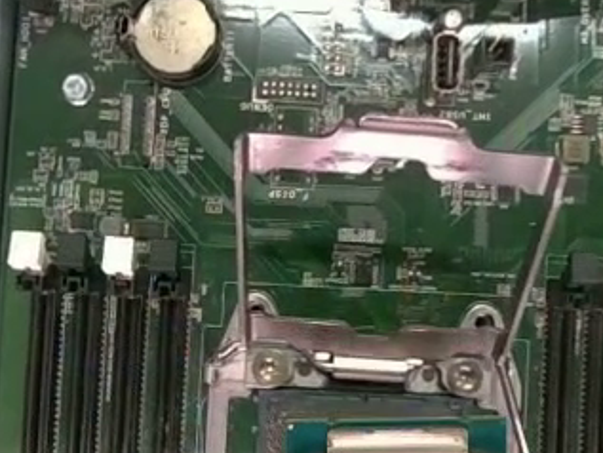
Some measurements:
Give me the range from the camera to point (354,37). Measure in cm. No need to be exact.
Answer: Around 19 cm.
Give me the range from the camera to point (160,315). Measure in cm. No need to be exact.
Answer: Around 19 cm.
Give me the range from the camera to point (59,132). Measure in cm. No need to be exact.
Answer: Around 19 cm.
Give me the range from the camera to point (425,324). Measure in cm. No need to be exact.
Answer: Around 19 cm.
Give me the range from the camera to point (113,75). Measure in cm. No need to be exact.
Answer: Around 19 cm.
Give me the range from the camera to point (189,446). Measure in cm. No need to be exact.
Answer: Around 19 cm.
